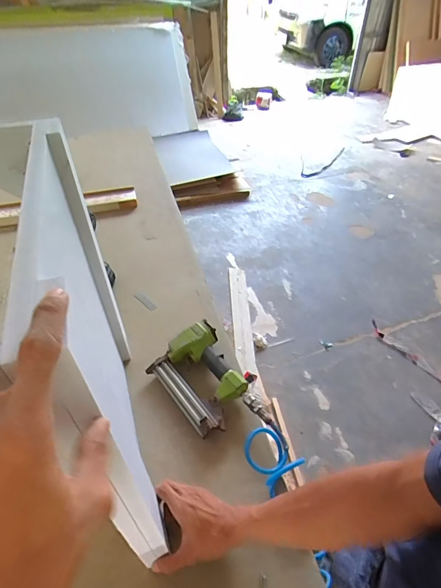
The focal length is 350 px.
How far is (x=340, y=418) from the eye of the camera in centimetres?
149.1

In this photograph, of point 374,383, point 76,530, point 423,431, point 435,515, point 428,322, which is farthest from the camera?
point 428,322

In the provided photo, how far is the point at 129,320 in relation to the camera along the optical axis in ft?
3.011

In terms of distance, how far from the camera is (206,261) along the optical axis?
7.378 feet

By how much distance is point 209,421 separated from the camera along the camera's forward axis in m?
0.655

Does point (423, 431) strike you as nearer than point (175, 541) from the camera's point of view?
No

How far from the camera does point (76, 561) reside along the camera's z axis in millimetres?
171

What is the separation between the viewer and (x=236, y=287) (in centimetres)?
175.1

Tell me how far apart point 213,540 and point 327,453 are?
1.032m

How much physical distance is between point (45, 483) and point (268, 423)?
21.14 inches

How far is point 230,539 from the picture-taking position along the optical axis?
19.48 inches

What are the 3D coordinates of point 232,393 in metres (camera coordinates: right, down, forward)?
(0.023, 0.196, 0.696)

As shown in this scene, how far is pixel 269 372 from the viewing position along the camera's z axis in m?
1.653

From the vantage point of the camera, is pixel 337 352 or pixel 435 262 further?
pixel 435 262

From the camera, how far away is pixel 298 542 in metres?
0.453

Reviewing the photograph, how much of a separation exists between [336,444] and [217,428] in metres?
0.953

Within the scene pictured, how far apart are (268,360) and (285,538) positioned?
1261mm

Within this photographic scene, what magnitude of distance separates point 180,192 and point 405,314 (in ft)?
5.978

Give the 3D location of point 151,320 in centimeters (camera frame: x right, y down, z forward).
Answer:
(-17.6, 6.6, 90.3)

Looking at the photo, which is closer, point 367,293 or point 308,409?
point 308,409

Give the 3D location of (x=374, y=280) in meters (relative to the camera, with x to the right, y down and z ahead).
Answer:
(0.875, -0.075, 2.016)

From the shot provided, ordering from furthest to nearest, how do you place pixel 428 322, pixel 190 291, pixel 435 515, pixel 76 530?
pixel 428 322, pixel 190 291, pixel 435 515, pixel 76 530

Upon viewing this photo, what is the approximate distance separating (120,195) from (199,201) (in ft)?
4.943
